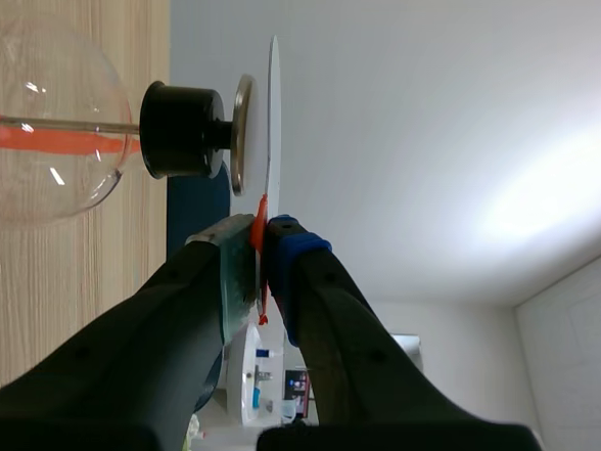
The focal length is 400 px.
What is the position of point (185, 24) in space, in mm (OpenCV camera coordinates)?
(-292, -512, 1002)

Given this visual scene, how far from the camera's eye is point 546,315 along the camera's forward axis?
2.365 metres

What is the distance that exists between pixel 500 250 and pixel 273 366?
1475 millimetres

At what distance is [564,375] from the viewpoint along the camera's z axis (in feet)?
7.158

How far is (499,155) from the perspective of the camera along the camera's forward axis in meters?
1.419

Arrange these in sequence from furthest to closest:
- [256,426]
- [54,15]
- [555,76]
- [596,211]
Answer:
[256,426] → [596,211] → [555,76] → [54,15]

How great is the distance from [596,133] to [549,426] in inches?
70.33

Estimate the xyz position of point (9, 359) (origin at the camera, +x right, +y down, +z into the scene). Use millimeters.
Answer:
(-180, 83, 246)

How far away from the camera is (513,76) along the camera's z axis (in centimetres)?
112.4

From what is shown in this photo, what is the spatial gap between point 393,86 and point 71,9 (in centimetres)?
101.9

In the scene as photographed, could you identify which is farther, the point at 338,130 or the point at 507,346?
the point at 507,346

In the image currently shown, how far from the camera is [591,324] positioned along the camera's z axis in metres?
2.049

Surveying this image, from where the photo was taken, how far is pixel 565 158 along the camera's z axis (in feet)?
4.623

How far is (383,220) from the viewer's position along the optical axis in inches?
71.45

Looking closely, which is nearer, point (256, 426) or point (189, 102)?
point (189, 102)

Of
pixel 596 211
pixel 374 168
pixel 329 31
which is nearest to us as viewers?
pixel 329 31

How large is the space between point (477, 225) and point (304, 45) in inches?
47.43

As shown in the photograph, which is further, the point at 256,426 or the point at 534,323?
the point at 534,323

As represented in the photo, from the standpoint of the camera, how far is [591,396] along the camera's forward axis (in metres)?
2.008

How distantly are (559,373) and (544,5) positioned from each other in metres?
2.063

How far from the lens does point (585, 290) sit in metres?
2.104

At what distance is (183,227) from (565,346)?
240.0cm

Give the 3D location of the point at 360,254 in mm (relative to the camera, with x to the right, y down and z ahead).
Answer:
(313, 150, 2101)
